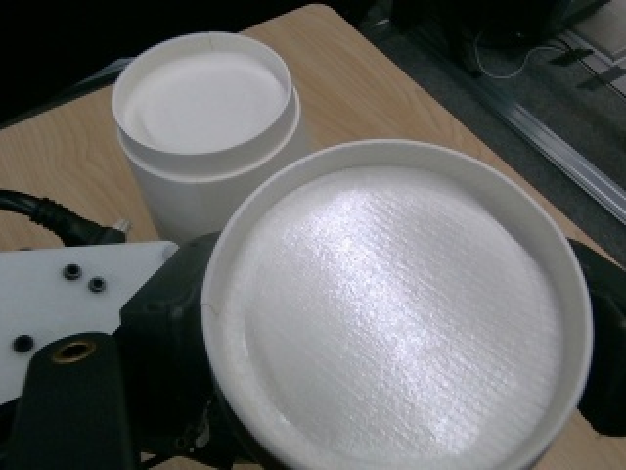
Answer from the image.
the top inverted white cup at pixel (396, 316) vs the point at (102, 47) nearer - the top inverted white cup at pixel (396, 316)
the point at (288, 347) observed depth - 74 millimeters
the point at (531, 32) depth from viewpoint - 1402 millimeters
